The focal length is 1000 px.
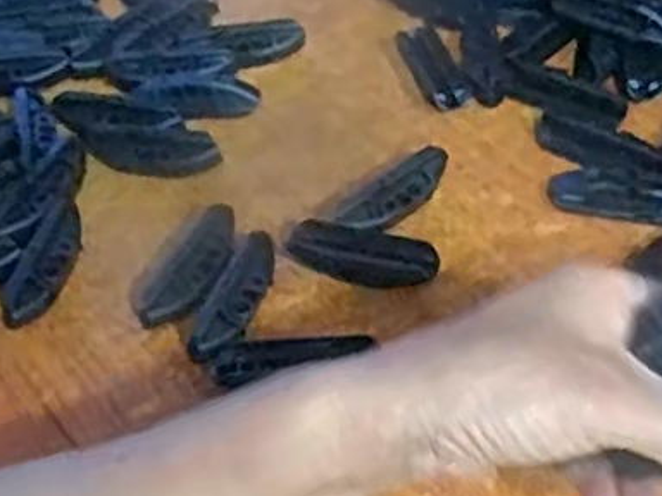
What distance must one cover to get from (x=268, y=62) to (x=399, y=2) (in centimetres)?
9.2

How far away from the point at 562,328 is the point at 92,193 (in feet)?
0.940

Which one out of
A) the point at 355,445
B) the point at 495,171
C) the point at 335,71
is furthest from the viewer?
the point at 335,71

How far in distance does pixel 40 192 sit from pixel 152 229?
0.190 ft

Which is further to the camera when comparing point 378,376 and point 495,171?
point 495,171

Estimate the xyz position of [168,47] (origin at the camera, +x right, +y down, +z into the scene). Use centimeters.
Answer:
(-9.2, -11.3, 56.9)

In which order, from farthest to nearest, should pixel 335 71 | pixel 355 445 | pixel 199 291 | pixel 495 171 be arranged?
pixel 335 71 → pixel 495 171 → pixel 199 291 → pixel 355 445

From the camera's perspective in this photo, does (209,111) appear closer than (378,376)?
No

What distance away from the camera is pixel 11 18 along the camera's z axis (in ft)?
1.968

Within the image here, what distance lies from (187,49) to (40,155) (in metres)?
0.106

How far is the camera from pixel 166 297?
1.513ft

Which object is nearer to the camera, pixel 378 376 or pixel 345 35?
pixel 378 376

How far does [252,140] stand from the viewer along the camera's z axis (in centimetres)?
55.0

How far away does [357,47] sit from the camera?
0.597 m

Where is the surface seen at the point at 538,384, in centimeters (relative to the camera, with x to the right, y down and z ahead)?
(6.4, 4.2, 30.9)

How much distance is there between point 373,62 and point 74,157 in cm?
18.1

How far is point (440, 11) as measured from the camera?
0.598 meters

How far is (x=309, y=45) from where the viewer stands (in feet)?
1.938

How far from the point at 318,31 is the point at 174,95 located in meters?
0.101

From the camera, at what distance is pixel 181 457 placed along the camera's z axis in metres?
0.330

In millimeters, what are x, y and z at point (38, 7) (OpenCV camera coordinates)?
(-174, -143, 605)

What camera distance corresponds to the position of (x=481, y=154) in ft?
1.752

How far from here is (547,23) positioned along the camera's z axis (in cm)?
58.1
